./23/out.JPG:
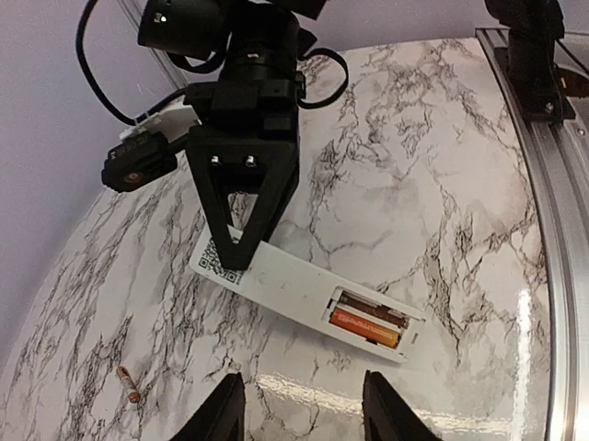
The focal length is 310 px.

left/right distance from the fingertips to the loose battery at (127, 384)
0.165 metres left, roughly.
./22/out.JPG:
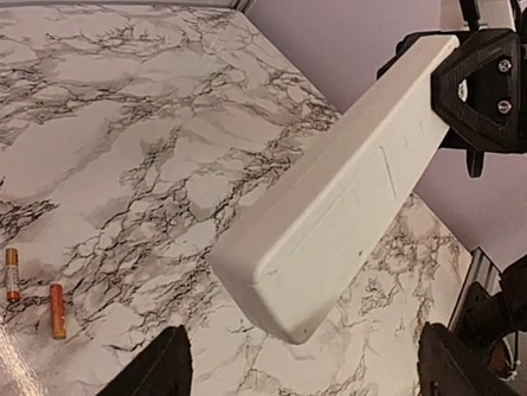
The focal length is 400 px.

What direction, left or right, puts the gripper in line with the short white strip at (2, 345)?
The short white strip at (2, 345)? left.
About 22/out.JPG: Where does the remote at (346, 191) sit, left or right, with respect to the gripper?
Right!
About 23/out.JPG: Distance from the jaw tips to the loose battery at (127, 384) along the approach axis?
0.092 metres forward.
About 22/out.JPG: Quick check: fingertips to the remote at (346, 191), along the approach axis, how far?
Approximately 0.031 metres.
